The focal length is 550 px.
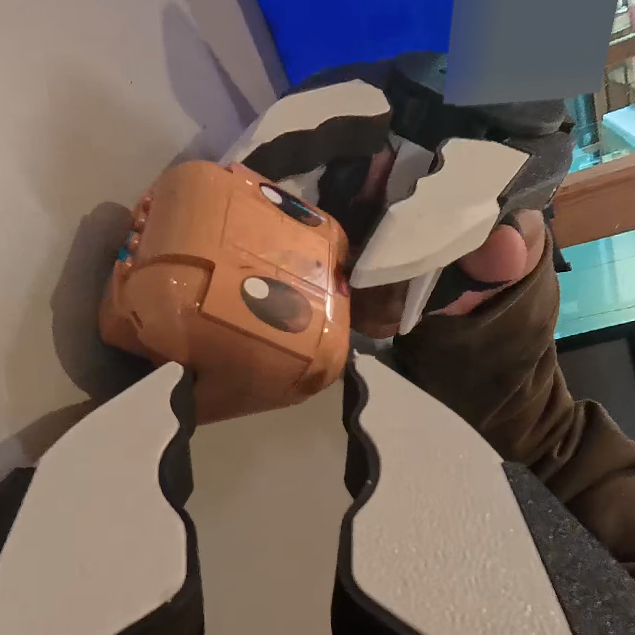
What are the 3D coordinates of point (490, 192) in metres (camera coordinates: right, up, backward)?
(0.053, 0.037, -0.186)

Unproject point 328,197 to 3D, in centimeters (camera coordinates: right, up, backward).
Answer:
(0.3, 4.7, -24.1)

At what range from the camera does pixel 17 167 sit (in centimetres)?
13.8

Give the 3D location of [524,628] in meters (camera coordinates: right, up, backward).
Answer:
(0.025, -0.038, -0.064)

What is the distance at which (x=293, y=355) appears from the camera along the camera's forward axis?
13.5cm

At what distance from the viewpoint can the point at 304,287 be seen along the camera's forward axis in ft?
0.46

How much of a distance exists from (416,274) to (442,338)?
19.8 cm

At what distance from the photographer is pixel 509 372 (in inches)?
14.71

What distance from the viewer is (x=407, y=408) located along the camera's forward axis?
0.351ft

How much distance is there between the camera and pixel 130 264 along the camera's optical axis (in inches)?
5.28

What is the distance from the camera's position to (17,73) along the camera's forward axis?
147 mm

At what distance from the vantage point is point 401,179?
245 millimetres

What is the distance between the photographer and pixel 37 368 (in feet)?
0.41
